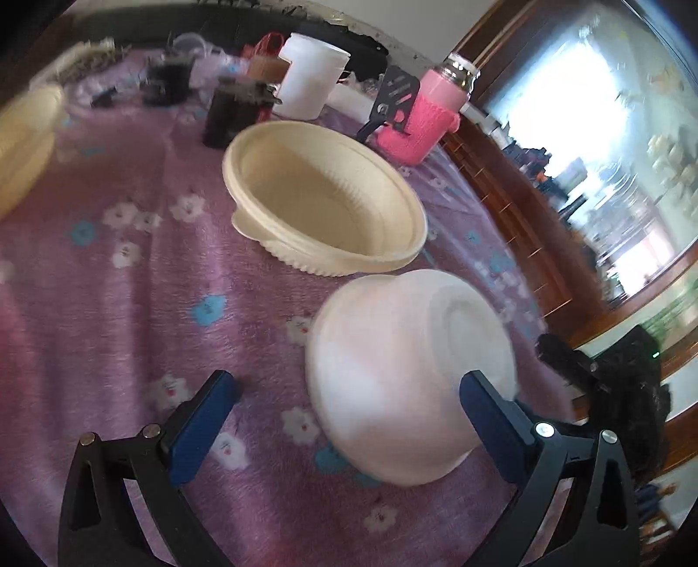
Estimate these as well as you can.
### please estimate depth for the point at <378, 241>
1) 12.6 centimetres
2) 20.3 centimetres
2

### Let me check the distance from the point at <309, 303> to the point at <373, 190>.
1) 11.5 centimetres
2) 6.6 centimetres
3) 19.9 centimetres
1

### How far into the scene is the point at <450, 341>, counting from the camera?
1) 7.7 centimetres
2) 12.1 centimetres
2

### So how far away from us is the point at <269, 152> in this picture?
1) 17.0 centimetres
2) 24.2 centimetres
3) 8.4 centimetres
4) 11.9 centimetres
1

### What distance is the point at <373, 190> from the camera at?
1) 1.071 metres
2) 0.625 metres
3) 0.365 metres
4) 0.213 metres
4

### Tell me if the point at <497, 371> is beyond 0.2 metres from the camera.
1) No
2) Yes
1

